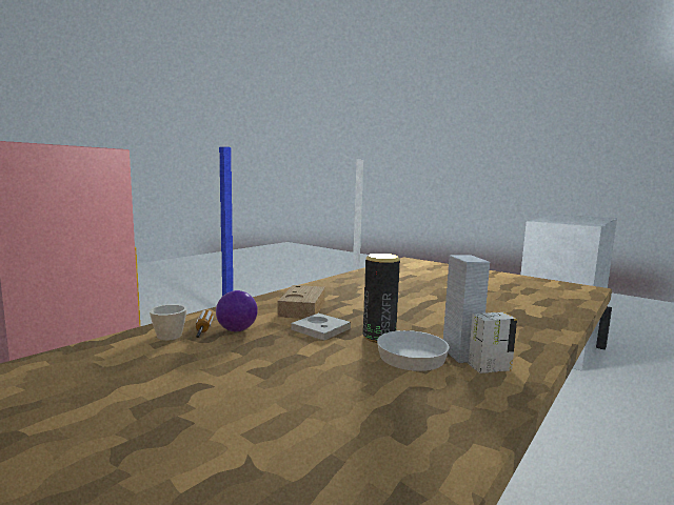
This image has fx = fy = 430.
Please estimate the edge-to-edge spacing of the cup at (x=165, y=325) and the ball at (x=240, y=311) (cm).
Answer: 4
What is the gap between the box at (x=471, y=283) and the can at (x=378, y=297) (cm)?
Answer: 7
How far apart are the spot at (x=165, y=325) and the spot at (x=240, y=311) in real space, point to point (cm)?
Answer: 11
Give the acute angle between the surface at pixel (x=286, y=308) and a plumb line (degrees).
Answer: 0
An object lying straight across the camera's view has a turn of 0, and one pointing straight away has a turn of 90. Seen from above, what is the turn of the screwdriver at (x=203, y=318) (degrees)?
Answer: 81
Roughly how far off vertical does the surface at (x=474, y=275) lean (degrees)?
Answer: 0
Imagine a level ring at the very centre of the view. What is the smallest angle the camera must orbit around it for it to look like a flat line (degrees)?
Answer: 10
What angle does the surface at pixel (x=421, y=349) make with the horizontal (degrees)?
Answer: 1
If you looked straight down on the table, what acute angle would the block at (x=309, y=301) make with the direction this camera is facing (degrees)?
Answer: 7
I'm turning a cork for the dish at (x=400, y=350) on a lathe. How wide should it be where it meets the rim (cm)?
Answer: 10
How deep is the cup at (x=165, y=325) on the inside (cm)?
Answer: 4
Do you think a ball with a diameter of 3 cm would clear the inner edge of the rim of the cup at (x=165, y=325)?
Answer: yes
